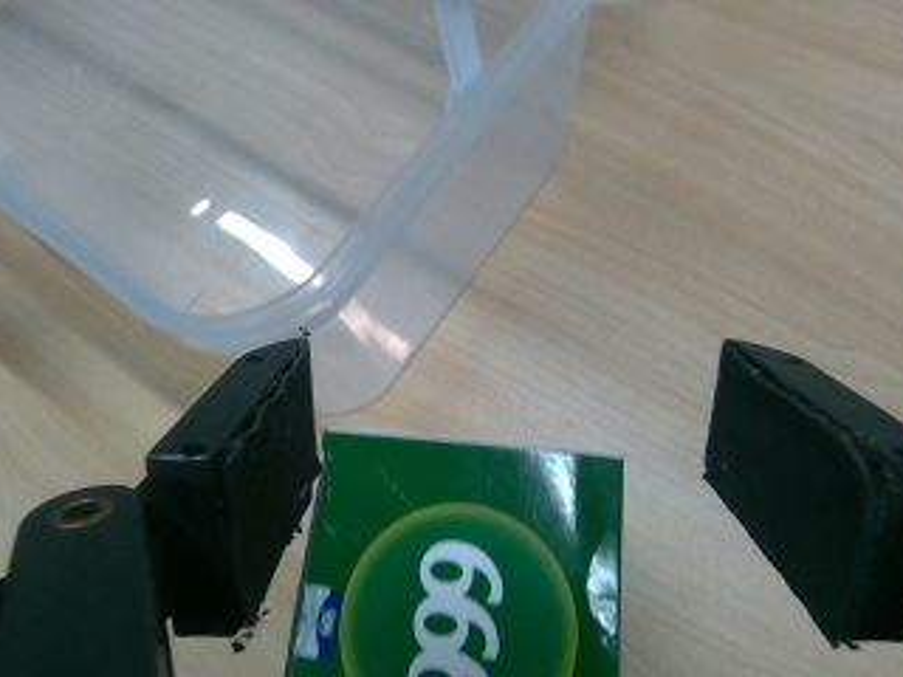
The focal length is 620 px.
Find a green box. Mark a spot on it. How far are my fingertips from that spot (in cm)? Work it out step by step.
Where the fingertips would meet: at (507, 373), depth ≈ 11.2 cm
Green box: at (461, 574), depth ≈ 14.1 cm
Forward = object depth - fingertip depth = 14.1 - 11.2 = 2.9 cm
Right of the fingertips ≈ -0.8 cm
Down from the fingertips ≈ 4.8 cm
Total distance = √(forward² + right² + down²) = √(2.9² + (-0.8)² + 4.8²) = 5.7 cm
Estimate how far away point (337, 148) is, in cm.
28.2
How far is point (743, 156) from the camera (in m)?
0.265
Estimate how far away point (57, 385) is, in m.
0.250
